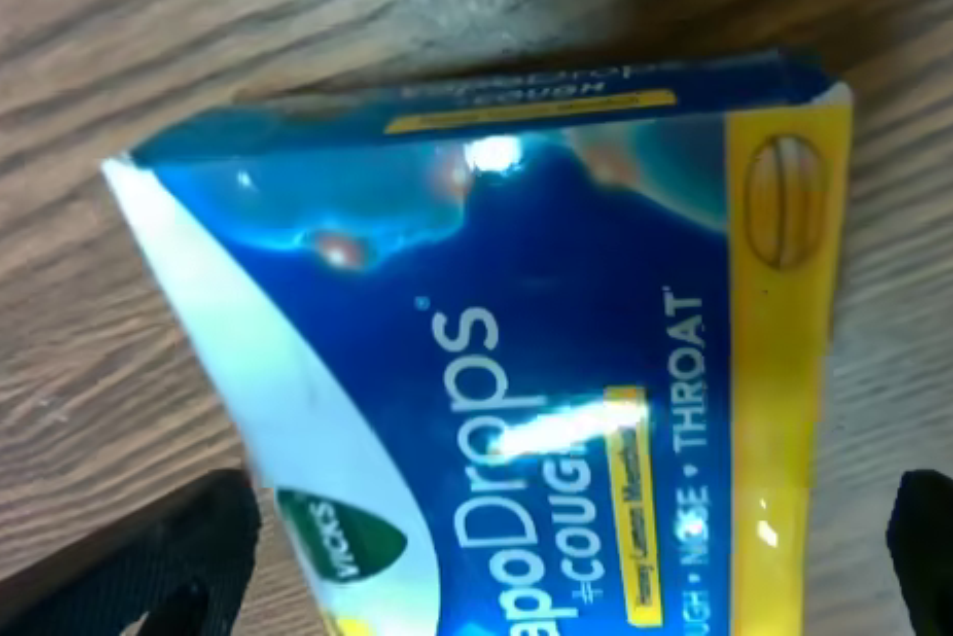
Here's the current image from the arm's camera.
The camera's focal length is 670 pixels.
what correction lines the end effector up with the box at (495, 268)? horizontal and vertical
Report lengths in metres. Round it. Answer: Centering the claw on the box means moving it 0.01 metres to the left and 0.04 metres up.
Estimate the distance from the fingertips to the yellow label at (626, 441). Report lengths in metres. Round it. Answer: Distance from the claw tips to the yellow label at (626, 441) is estimated at 0.02 metres.
